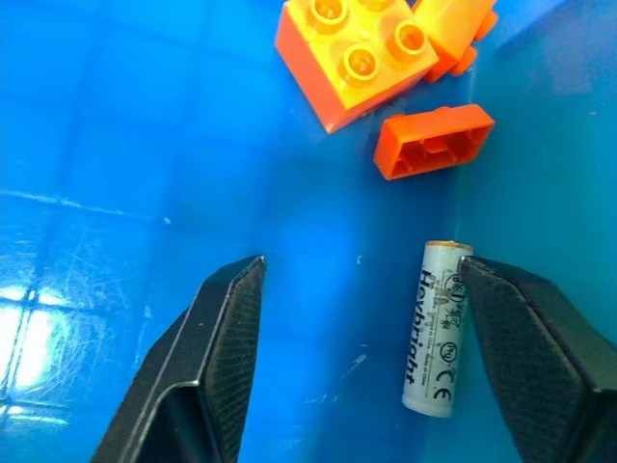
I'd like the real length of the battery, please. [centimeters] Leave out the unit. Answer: 5.2
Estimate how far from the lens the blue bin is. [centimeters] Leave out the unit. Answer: 11.4
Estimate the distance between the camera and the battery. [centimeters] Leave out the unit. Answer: 11.2
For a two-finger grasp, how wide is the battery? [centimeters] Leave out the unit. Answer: 1.4
